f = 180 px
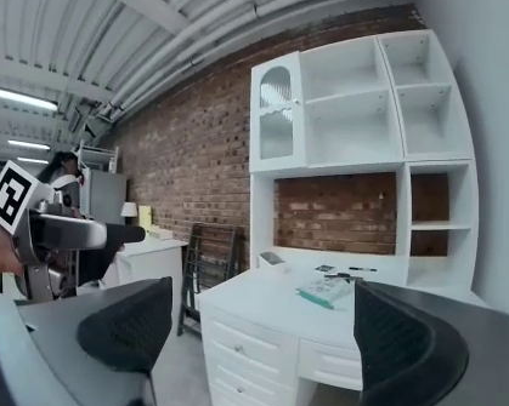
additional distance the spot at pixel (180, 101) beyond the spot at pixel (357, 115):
0.94m
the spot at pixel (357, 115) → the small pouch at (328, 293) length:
0.88m
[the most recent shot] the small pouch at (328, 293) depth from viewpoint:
0.58m
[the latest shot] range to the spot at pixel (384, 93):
0.61m
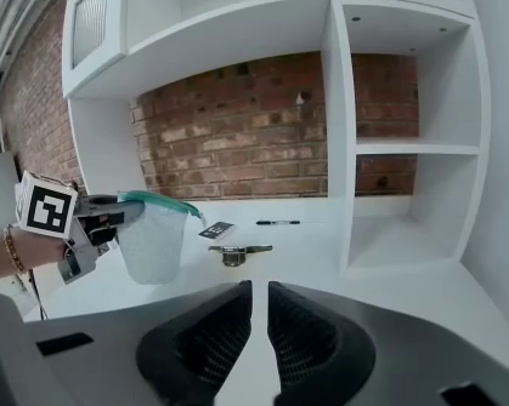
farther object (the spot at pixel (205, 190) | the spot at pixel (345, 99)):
the spot at pixel (205, 190)
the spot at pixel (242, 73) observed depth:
0.51m
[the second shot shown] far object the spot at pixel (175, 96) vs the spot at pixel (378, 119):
the spot at pixel (175, 96)
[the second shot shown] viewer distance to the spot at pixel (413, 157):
0.49m
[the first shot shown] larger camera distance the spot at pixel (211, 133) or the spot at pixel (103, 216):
the spot at pixel (103, 216)
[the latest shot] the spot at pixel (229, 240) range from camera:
0.53m
